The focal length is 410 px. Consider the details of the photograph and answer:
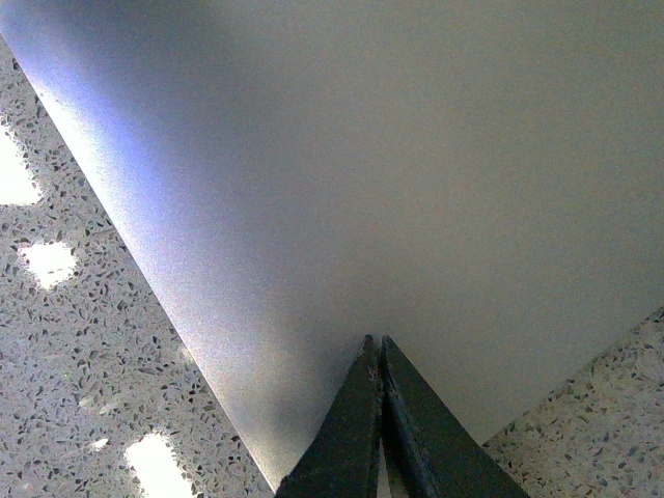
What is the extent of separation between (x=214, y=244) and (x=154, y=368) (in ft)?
0.155

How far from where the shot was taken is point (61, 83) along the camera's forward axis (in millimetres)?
145

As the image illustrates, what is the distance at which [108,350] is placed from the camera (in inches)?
5.43

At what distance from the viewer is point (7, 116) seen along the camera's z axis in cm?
15.0

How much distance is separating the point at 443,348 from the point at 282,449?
5.8 centimetres

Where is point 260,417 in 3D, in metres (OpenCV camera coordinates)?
(-0.022, 0.051, 0.127)

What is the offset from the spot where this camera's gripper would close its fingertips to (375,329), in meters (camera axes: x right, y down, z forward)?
(0.004, -0.001, 0.016)

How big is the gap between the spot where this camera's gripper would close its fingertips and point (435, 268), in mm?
34

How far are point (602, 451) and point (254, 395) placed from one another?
114 mm

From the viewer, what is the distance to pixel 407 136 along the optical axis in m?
0.126

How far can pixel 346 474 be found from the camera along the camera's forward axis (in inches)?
2.37

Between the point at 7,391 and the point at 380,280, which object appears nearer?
the point at 380,280

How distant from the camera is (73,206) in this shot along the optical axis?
14.4 centimetres

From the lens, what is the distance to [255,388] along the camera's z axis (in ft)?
0.417

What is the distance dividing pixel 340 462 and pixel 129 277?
10.7 cm

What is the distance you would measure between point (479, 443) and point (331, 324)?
6.4cm

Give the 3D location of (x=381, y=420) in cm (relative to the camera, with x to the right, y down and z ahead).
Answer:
(1.0, 3.5, 8.6)

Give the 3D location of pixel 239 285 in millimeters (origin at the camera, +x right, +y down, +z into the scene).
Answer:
(-28, 10, 126)

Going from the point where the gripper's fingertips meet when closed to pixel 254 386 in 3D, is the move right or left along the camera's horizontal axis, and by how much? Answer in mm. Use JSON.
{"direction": "left", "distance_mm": 32}

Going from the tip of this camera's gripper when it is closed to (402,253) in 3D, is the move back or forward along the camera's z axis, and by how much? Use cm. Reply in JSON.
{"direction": "forward", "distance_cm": 1.8}

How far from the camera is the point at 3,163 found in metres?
0.148

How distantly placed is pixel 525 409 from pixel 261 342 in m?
0.088

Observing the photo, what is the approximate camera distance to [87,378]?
5.41 inches

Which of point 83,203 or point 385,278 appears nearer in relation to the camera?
point 385,278
